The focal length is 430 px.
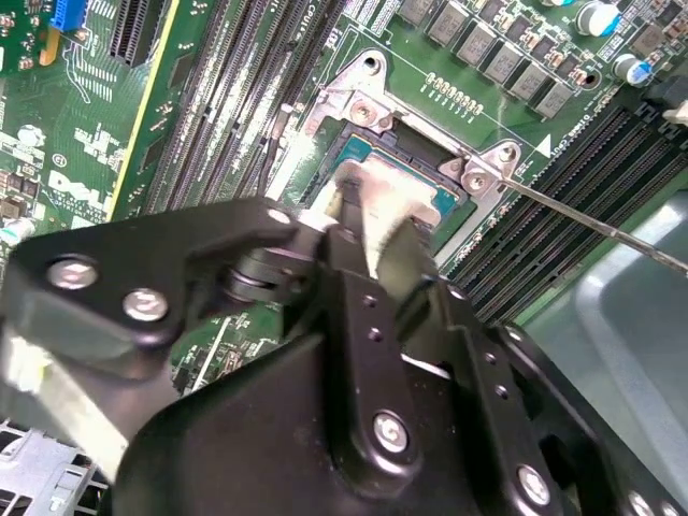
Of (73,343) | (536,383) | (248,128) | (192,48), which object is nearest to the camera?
(73,343)

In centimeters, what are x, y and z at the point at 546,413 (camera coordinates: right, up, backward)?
(4.7, -3.6, -9.7)

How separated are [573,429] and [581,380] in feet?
0.26

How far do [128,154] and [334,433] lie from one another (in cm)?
9.8

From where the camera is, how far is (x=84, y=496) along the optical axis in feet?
0.74

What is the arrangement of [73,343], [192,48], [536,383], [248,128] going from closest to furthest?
1. [73,343]
2. [536,383]
3. [192,48]
4. [248,128]

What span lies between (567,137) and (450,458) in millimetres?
119

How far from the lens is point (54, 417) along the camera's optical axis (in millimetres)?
62

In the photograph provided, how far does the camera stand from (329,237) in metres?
0.11

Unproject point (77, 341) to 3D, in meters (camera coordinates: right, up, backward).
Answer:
(-0.038, -0.012, -0.061)

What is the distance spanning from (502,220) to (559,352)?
0.195ft

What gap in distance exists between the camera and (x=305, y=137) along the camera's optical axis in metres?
0.15

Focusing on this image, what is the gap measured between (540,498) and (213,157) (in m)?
0.14

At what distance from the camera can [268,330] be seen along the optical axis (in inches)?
8.02

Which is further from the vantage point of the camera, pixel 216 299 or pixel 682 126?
pixel 682 126

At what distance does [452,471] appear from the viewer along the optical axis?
0.07 meters

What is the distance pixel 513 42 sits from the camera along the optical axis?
127mm

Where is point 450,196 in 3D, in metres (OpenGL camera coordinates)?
(0.039, 0.021, -0.153)

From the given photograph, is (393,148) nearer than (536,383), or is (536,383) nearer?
(536,383)

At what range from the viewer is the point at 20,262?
0.206ft

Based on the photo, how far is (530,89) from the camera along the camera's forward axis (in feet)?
0.43

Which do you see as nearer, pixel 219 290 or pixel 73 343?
pixel 73 343

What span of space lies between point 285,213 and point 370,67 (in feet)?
0.19
